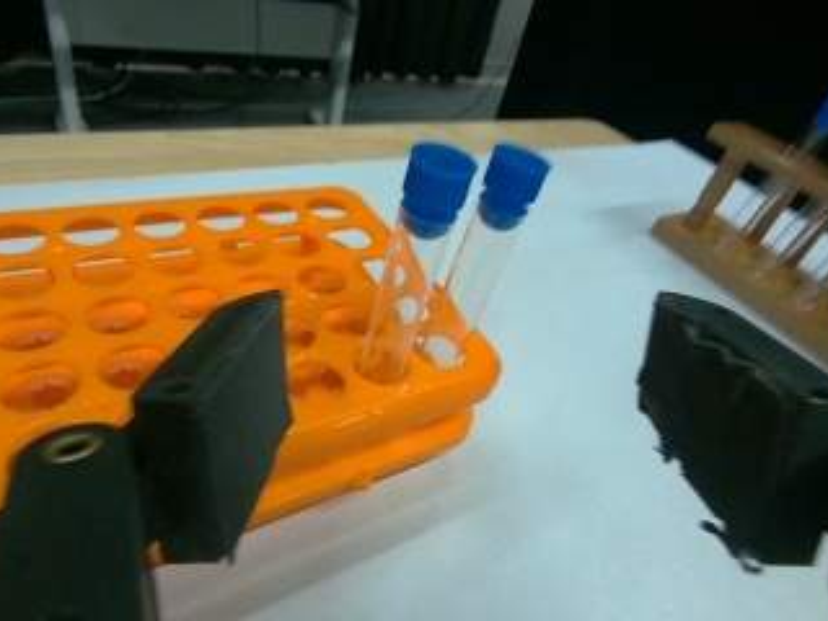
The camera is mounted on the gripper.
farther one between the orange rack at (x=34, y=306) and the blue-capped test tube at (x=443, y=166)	the orange rack
